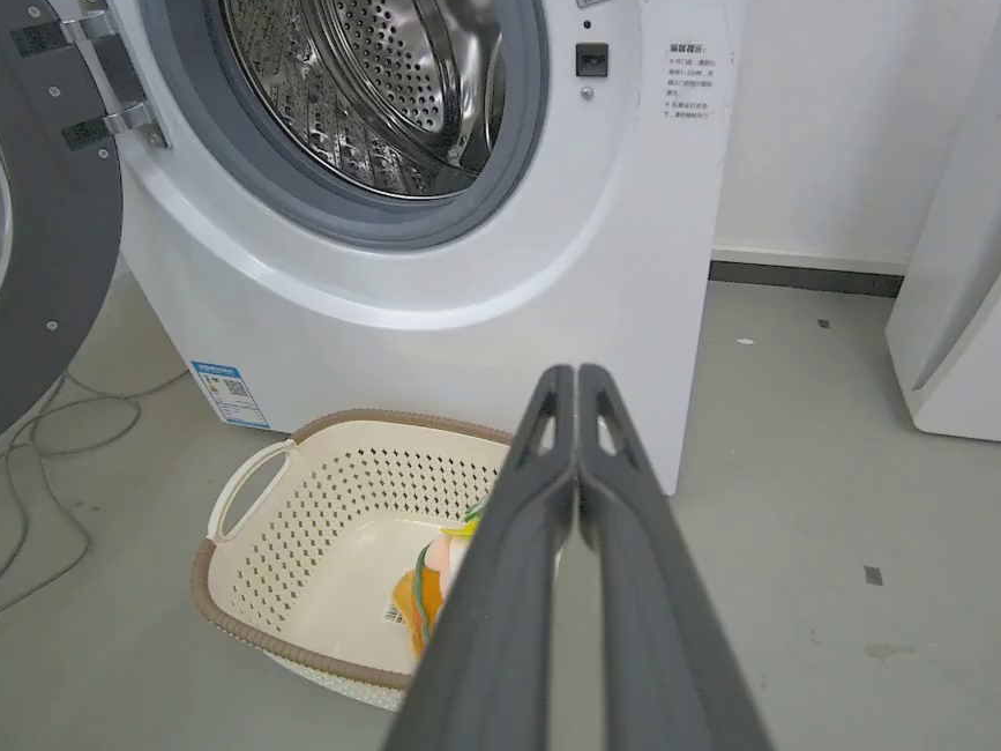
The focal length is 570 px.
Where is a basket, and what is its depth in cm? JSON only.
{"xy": [380, 480], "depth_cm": 64.1}
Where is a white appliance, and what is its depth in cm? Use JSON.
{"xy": [386, 133], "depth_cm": 83.4}
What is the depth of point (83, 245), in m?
0.470
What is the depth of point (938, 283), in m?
0.690
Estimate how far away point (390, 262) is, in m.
0.546
